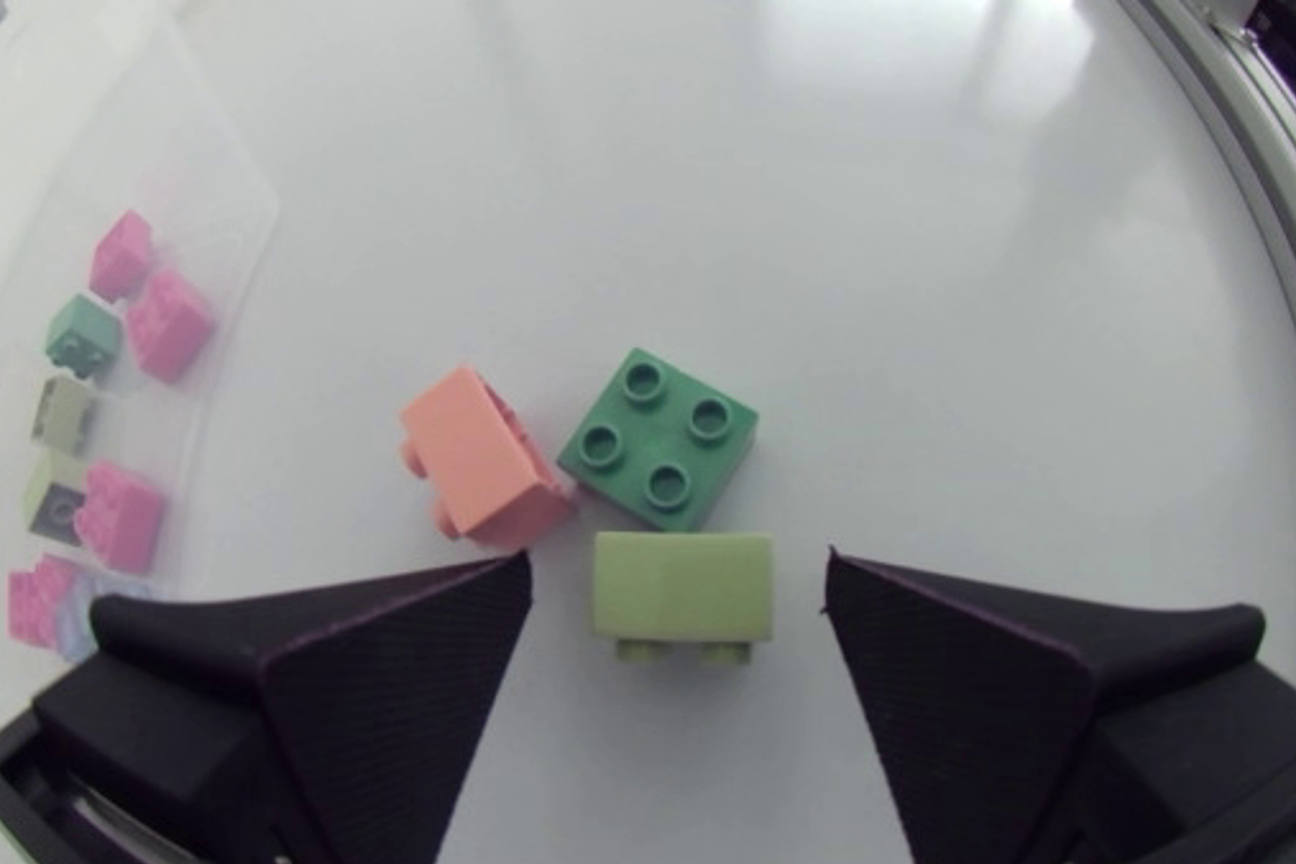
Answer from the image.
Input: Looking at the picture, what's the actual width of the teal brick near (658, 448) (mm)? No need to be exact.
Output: 32 mm
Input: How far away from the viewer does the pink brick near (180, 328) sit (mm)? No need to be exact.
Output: 151 mm
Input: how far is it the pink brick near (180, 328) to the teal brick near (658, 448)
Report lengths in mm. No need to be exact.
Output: 182 mm
